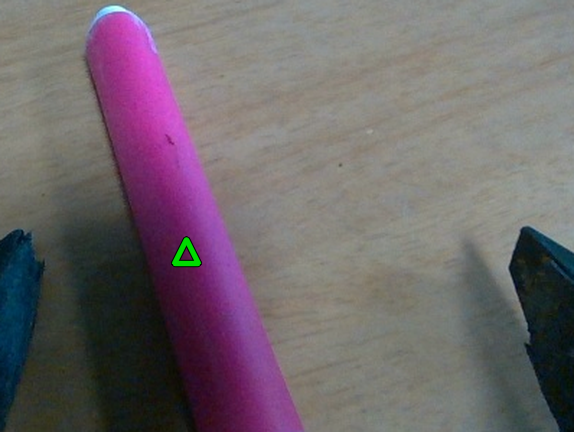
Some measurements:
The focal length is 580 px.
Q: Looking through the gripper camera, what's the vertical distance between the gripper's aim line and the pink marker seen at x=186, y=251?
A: 5 millimetres up
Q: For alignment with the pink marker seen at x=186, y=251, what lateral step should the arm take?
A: 13 millimetres to the left
